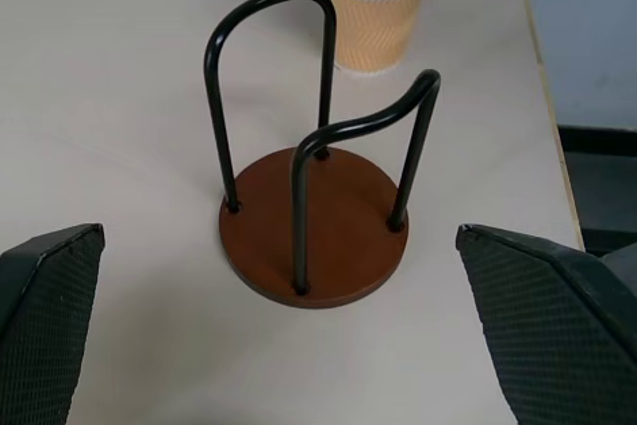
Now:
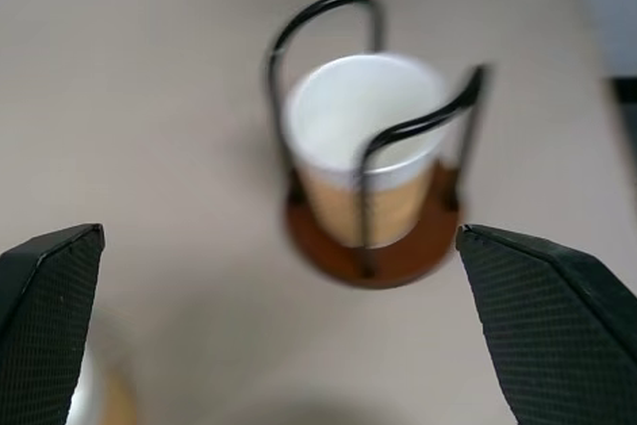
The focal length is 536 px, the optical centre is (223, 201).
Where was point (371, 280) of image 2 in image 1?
[304, 299]
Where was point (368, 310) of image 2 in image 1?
[298, 331]
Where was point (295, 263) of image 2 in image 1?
[227, 275]
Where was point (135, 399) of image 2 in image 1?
hidden
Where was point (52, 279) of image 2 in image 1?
on the gripper
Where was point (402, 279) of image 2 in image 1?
[336, 300]
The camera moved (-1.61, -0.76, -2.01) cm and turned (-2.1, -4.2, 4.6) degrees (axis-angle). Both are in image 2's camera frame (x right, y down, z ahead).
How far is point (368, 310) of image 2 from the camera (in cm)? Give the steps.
In image 1: (298, 331)
Lens distortion: small
Without the rotation = (298, 331) rotated by (2.1, 4.2, -4.6) degrees = (347, 304)
Parallax in x = 347 - 368 = -21 px
Pixels from centre = 347 - 223 = 124 px
Depth = (focal length × move right - pixels from centre × move ahead) / parallax = (536 × (-1.61) - 124 × (-2.01)) / (-21) = (-862.96 - (-249.24)) / (-21) = -613.72 / (-21) = 29.2 cm
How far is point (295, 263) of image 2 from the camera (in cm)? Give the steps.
In image 1: (227, 275)
Lens distortion: small
Without the rotation = (227, 275) rotated by (2.1, 4.2, -4.6) degrees = (271, 253)
Parallax in x = 271 - 295 = -24 px
Pixels from centre = 271 - 223 = 48 px
Depth = (focal length × move right - pixels from centre × move ahead) / parallax = (536 × (-1.61) - 48 × (-2.01)) / (-24) = (-862.96 - (-96.48)) / (-24) = -766.48 / (-24) = 31.9 cm
